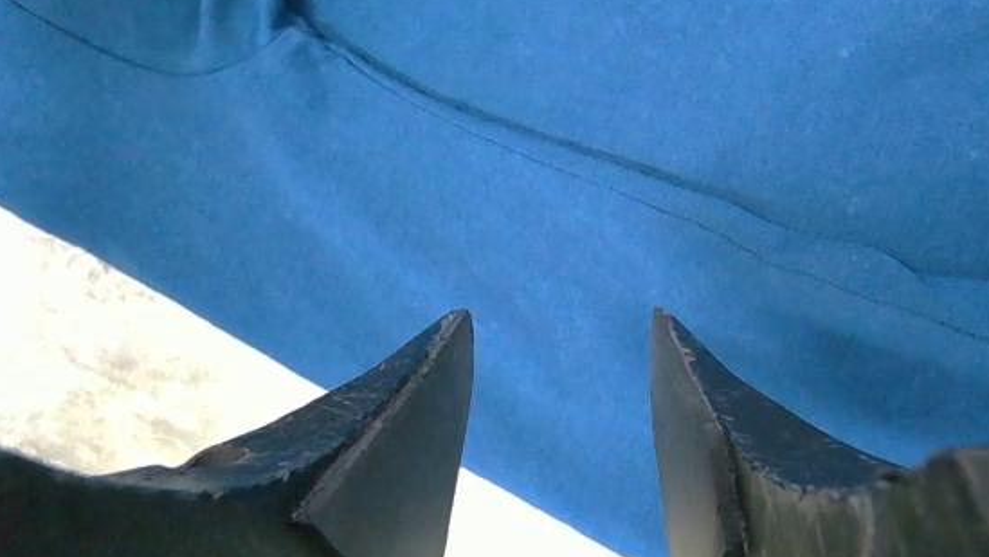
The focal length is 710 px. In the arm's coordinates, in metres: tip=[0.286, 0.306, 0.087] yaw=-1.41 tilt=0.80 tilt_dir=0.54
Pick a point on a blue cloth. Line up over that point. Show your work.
Blue cloth: at (788, 80)
Spot straight below the gripper: (652, 271)
Gap right in the picture ≈ 0.038 m
Gap up in the picture ≈ 0.056 m
Picture right, in the arm's axes = (cos(yaw), sin(yaw)) = (cos(-1.41), sin(-1.41)) = (0.160, -0.987)
Picture up, in the arm's axes = (-sin(yaw), cos(yaw)) = (0.987, 0.160)
Move = gap right × picture right + gap up × picture up = 0.038 × (0.160, -0.987) + 0.056 × (0.987, 0.160) = (0.061, -0.029) m
New position = tip + move = (0.286, 0.306) + (0.061, -0.029) = (0.347, 0.277) m
Length of the move = √(0.061² + (-0.029)²) = 0.068 m
Lined up before moving (within 0.02 m)? 0.068 ≥ 0.02, so no
